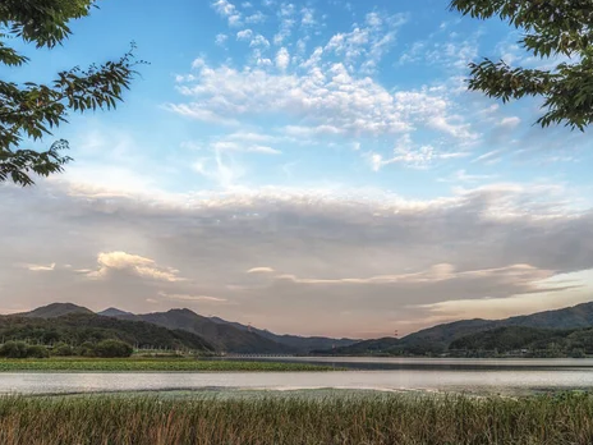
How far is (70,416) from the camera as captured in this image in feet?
29.7

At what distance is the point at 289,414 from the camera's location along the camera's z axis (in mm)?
9635

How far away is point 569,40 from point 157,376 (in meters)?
47.2

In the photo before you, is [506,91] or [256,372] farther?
[256,372]

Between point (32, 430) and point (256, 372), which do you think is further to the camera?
point (256, 372)

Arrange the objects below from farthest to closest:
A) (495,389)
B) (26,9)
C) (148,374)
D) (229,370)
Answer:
(229,370)
(148,374)
(495,389)
(26,9)

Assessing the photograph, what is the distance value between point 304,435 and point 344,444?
49.3 inches

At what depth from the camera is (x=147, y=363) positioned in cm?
7596

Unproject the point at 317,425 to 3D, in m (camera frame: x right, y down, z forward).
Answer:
(0.37, 3.56, 8.38)

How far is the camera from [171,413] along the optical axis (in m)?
7.93

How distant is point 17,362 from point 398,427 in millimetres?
79554

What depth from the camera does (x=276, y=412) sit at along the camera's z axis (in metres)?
10.0

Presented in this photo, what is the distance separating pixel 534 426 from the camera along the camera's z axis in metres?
8.29

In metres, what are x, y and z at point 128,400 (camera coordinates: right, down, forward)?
(-4.17, 4.44, 11.97)

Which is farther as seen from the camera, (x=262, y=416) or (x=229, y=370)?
(x=229, y=370)

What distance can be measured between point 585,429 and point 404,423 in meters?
2.78

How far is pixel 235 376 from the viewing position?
166ft

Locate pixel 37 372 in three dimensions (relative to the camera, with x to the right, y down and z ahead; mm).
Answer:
(-28401, 16503, 53065)

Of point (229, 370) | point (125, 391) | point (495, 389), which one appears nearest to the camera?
point (125, 391)

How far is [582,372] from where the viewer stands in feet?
198

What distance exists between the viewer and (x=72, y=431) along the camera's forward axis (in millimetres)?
7505

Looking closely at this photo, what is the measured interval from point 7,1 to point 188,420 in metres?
6.69

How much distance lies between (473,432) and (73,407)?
820 centimetres
